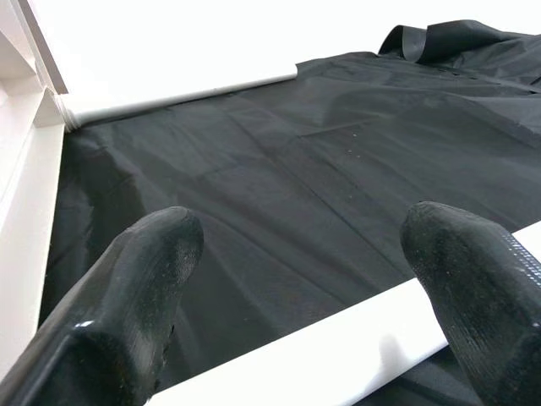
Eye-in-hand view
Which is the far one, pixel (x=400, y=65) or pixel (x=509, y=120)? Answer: Pixel (x=400, y=65)
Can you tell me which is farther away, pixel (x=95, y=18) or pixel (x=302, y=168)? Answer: Pixel (x=95, y=18)
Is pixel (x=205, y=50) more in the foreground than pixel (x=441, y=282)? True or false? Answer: False
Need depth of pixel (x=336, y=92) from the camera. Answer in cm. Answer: Approx. 52.0 centimetres
